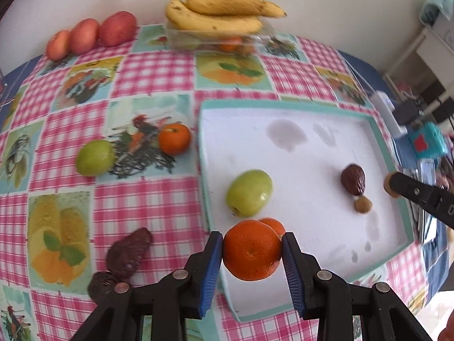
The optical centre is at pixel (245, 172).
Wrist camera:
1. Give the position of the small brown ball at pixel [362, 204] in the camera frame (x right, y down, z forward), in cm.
[14.5, 2.5, 22.7]
